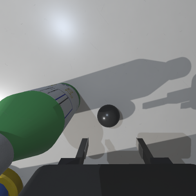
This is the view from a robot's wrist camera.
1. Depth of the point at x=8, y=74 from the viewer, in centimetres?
About 25.3 cm.
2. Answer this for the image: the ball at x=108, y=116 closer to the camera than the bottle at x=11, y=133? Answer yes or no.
No.
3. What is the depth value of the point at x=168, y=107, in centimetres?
About 25.5 cm.
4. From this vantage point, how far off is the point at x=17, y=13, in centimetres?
About 23.5 cm.
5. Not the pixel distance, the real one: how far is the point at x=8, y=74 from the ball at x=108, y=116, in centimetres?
About 18.7 cm.
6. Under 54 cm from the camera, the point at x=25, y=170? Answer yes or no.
Yes.
